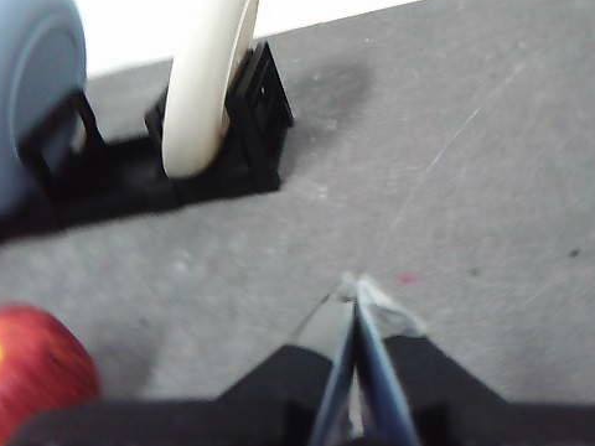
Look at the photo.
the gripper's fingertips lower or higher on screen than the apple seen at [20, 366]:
higher
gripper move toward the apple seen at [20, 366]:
14.8 centimeters to the left, 9.1 centimeters down, 8.6 centimeters forward
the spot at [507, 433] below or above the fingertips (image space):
below
